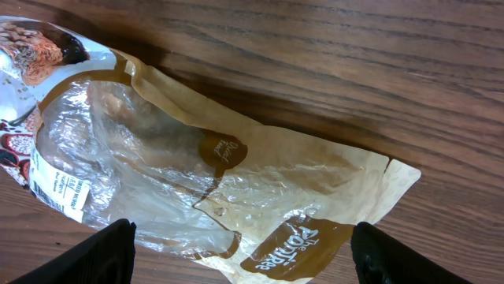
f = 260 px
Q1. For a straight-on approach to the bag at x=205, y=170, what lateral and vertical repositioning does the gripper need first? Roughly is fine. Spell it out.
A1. Left two centimetres; up one centimetre

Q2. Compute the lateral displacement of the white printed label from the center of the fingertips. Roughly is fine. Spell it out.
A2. Left ten centimetres

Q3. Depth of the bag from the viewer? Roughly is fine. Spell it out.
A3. Twelve centimetres

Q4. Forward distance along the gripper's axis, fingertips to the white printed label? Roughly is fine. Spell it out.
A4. Four centimetres

